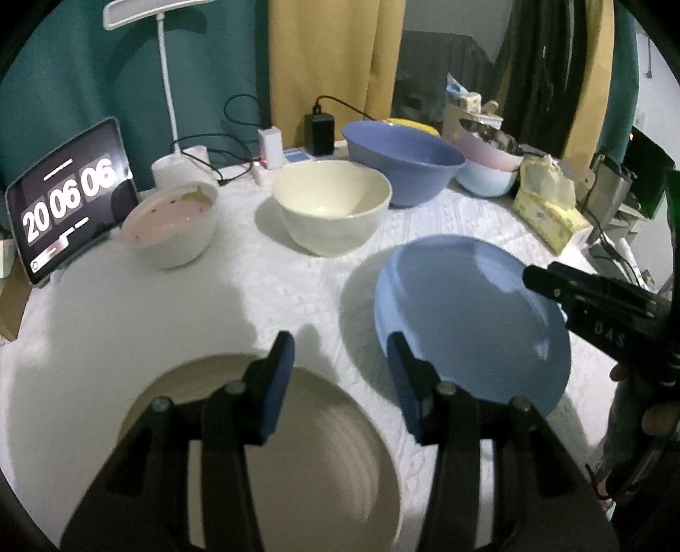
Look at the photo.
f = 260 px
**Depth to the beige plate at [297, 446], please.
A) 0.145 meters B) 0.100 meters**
A

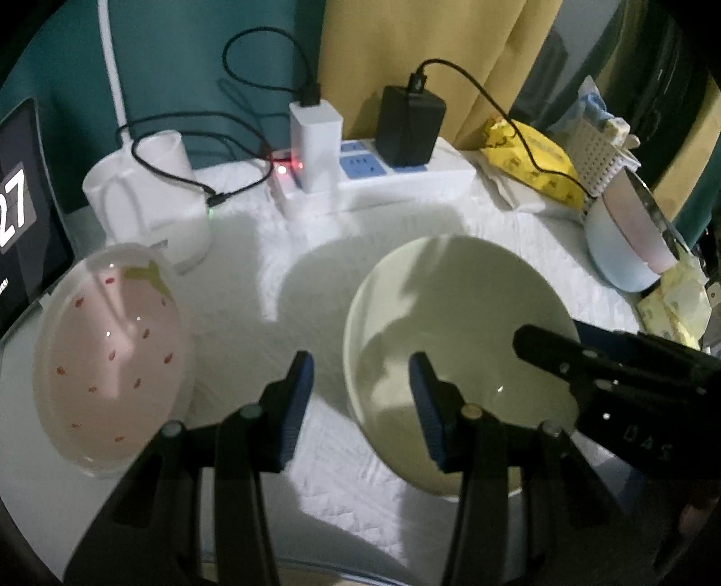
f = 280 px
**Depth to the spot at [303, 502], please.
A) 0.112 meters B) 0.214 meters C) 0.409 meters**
A

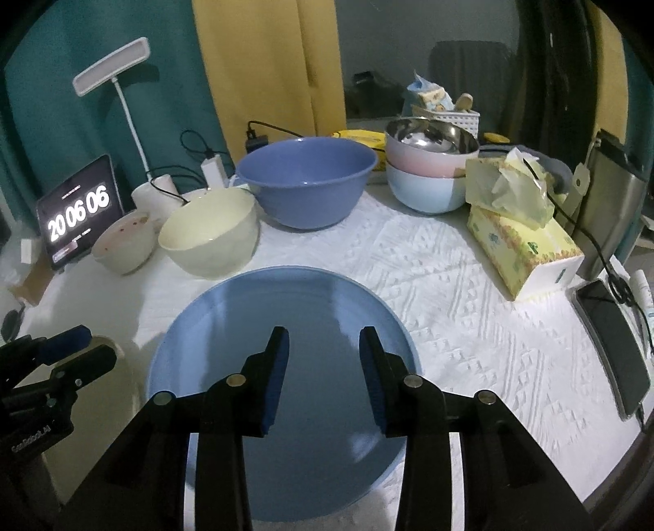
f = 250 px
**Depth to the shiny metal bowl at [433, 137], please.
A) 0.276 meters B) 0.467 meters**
A

